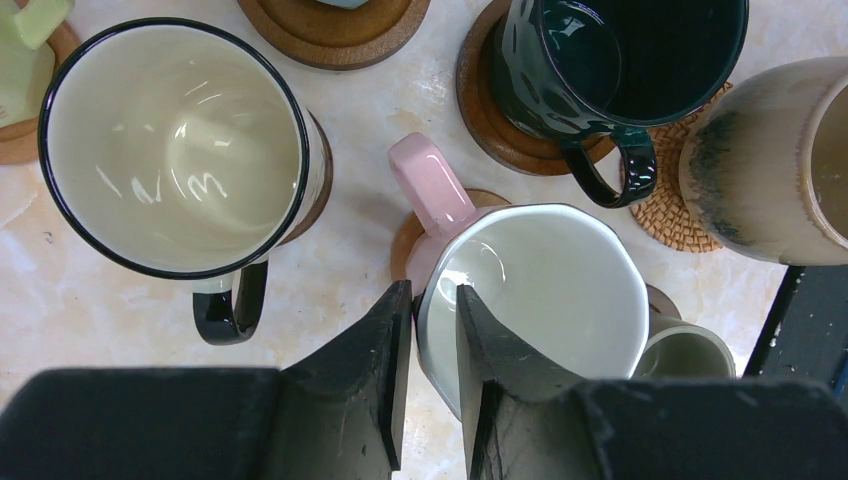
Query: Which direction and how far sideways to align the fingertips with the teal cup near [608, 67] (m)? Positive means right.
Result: +0.100
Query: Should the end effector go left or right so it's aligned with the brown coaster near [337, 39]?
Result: left
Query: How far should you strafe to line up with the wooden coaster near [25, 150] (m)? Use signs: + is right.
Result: -0.209
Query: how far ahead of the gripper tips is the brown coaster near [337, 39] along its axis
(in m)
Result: 0.149
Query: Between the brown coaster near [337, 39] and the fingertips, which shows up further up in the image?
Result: the brown coaster near [337, 39]
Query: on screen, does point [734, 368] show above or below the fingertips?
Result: below
